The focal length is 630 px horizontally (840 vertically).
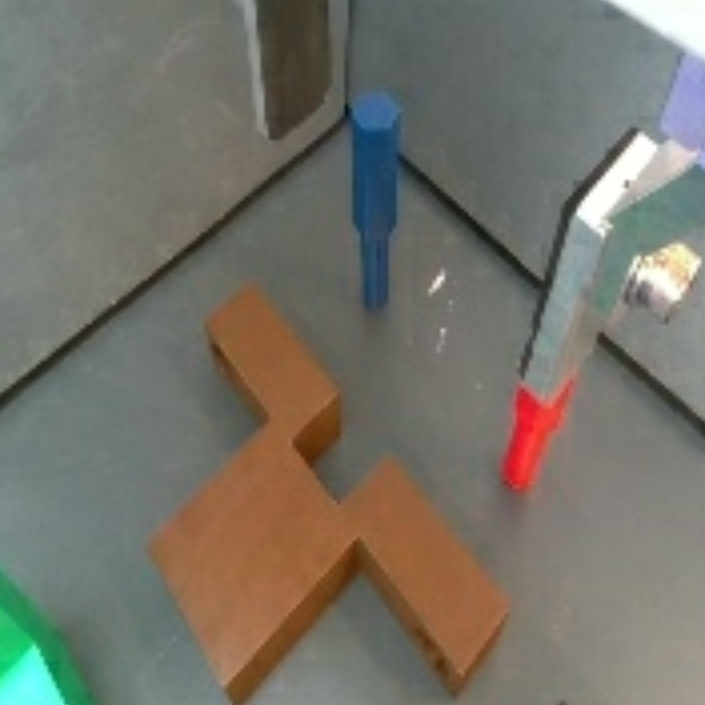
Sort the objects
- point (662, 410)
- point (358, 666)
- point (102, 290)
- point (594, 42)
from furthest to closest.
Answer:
point (102, 290) > point (662, 410) > point (594, 42) > point (358, 666)

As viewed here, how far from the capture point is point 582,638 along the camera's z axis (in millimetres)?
276

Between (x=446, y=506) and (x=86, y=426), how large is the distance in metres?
0.189

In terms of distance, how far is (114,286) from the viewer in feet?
1.188

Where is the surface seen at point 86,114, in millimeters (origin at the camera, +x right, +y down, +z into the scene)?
(-144, -97, 341)

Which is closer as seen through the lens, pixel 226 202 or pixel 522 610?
pixel 522 610

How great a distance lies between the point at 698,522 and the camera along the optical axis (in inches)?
11.75

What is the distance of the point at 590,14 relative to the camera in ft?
0.949

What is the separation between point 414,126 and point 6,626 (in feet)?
0.981

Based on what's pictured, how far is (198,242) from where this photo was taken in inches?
15.27

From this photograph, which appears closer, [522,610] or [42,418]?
[522,610]

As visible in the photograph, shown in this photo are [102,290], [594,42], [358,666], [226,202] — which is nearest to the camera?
[358,666]

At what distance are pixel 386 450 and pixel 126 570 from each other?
0.132 meters

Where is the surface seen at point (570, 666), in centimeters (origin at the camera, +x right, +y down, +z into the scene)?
(9.5, 10.3, 27.1)

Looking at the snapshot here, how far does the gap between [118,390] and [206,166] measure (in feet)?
0.370

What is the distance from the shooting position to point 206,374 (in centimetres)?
34.4

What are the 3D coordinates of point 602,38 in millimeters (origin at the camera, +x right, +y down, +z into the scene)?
(118, -112, 291)

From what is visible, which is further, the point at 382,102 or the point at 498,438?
the point at 498,438

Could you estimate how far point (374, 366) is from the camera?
0.344 m

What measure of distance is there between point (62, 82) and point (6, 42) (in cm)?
2.8

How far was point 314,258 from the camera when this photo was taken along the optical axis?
38.1cm

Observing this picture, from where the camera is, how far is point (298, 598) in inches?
10.10

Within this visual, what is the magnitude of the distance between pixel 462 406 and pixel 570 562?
0.260 ft
